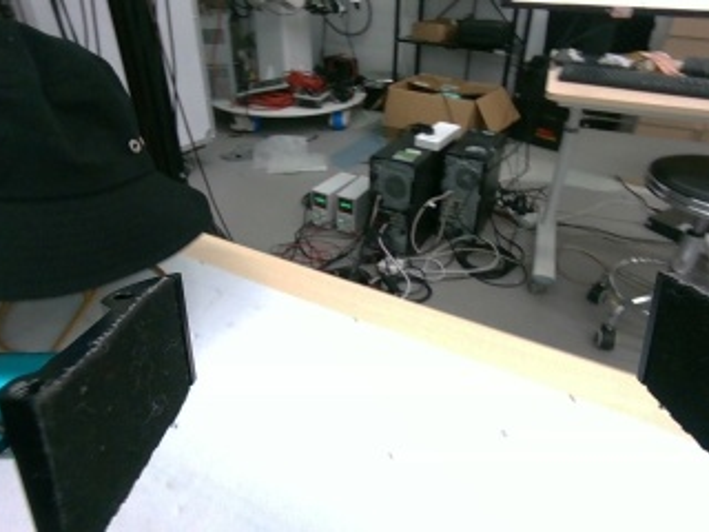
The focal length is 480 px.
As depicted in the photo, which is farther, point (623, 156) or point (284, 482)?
point (623, 156)

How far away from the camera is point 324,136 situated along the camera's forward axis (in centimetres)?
278.7

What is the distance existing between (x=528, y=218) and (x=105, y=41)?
5.184 ft

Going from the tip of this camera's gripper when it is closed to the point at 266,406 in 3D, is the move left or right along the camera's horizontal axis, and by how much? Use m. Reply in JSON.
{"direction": "left", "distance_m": 0.079}

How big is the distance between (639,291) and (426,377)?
1427 millimetres

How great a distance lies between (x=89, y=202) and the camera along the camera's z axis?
1.148ft

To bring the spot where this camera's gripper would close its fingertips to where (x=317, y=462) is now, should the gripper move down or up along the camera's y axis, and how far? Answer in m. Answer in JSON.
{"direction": "down", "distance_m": 0.130}

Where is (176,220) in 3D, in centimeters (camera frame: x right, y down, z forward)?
(-14.3, -3.6, 38.8)

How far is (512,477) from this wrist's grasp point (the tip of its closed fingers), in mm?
275

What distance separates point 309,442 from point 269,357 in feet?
0.312

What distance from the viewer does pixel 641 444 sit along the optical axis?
350 millimetres

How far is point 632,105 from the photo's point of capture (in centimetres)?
112.3

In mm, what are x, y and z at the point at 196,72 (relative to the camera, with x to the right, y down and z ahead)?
(-750, -919, 2283)

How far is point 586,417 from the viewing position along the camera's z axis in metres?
0.370

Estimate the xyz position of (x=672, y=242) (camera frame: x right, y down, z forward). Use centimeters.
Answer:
(122.7, -9.0, 182.2)

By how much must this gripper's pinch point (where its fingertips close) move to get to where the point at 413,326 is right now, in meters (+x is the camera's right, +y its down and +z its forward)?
(0.046, 0.050, 0.351)

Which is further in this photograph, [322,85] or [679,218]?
[322,85]

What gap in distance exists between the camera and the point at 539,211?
1.962 metres

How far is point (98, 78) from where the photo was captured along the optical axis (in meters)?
0.363

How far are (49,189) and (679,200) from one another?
1.220 metres

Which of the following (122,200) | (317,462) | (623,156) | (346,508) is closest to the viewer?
(346,508)

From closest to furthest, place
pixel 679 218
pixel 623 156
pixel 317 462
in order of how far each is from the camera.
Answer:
pixel 317 462, pixel 623 156, pixel 679 218

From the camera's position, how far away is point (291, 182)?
89.09 inches

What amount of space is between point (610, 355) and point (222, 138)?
225.4cm

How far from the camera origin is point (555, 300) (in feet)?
4.958

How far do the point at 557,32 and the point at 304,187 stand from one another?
164.2 cm

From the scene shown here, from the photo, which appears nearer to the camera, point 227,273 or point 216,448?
point 216,448
